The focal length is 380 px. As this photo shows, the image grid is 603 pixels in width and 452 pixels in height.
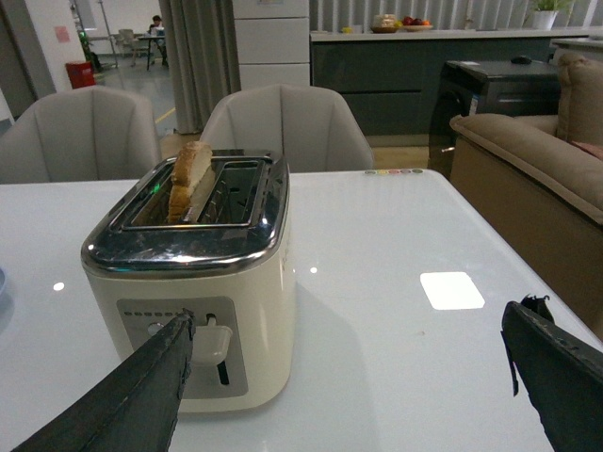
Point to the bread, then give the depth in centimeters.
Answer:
[188,176], 33.4 centimeters

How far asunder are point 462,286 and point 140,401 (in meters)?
0.517

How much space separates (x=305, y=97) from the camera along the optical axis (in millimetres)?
1033

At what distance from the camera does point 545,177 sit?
1.182m

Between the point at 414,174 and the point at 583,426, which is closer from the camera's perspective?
the point at 583,426

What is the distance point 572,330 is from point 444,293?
15.1 centimetres

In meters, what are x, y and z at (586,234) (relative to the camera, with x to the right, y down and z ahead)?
(0.776, 0.010, 1.017)

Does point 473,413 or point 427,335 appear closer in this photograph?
point 473,413

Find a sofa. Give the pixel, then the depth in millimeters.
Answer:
(528, 169), 1264 millimeters

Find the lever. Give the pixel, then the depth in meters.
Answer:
[213, 340], 0.257 meters

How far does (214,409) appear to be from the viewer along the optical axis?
1.059 feet

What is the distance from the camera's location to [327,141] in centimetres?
104.0

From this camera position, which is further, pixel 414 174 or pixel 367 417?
pixel 414 174

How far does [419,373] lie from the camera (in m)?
0.400

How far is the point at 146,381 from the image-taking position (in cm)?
7.5

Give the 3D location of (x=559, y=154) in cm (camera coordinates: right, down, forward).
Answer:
(81.8, -24.2, 118.7)

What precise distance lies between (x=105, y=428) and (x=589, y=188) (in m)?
1.280

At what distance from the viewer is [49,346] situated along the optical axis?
44.3 cm

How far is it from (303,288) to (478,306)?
23.1cm

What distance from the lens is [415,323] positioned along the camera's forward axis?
46.4 cm
